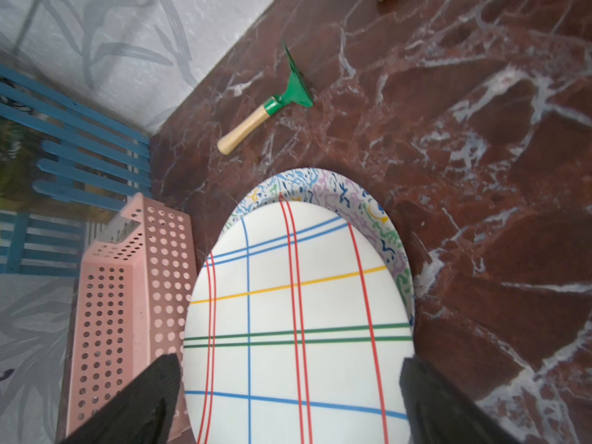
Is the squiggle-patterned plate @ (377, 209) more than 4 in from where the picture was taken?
yes
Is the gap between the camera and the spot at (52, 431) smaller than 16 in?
no
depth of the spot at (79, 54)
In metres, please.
0.435 m
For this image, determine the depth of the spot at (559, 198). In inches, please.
6.7 in
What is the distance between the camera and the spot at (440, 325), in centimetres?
19.3 cm
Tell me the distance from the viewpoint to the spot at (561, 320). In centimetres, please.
15.8 cm
